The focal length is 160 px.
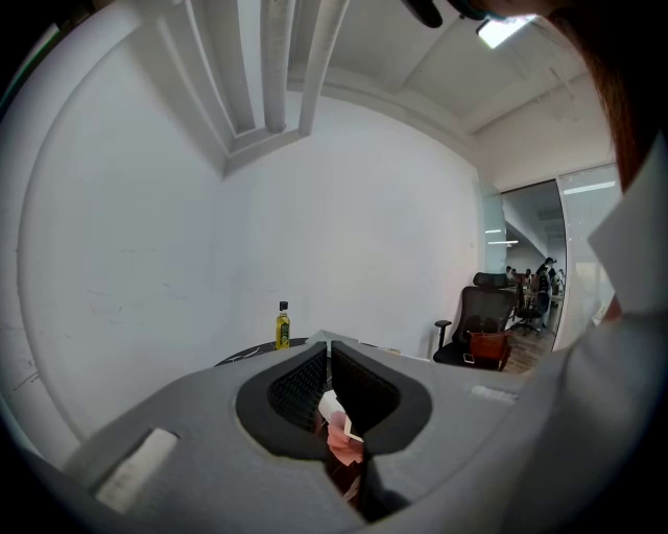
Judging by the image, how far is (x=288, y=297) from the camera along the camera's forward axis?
3.193ft

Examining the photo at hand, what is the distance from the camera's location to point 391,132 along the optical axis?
3.773 feet

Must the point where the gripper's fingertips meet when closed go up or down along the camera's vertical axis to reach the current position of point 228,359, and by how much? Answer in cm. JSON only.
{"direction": "down", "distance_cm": 28.7}

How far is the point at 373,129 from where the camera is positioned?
1.10m

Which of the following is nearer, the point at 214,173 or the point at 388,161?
the point at 214,173

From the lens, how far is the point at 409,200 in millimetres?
1182

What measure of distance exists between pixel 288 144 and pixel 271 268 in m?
0.88

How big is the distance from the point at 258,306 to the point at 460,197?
2.19 metres

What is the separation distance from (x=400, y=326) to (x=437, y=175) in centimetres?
150.1

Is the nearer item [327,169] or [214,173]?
[214,173]

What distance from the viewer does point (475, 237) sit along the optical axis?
4.754 feet

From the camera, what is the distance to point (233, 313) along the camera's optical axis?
0.89 meters

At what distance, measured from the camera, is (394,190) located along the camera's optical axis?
1142 millimetres

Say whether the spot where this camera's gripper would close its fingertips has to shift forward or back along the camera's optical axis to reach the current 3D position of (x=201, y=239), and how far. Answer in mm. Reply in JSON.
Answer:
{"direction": "forward", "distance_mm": 608}

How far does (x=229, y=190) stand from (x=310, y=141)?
670mm

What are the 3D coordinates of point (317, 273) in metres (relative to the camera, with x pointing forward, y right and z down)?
(1.013, -0.089, 0.053)

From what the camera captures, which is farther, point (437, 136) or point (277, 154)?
point (437, 136)

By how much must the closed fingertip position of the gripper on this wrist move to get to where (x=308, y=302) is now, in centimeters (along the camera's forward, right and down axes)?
(89.2, -15.8, 19.0)

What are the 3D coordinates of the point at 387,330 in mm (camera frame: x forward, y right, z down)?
(1151, 442, 508)

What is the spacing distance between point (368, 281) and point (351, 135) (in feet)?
3.83

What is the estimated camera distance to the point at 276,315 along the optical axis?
954 millimetres

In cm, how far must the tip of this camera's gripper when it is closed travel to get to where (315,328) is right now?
98.4

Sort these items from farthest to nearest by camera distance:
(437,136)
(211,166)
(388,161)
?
(437,136), (388,161), (211,166)

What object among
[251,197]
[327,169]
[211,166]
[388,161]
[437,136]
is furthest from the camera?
[437,136]

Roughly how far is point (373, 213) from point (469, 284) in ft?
4.59

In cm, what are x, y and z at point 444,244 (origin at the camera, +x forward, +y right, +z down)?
(129.2, 105.6, -19.8)

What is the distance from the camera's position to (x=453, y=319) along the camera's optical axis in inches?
53.59
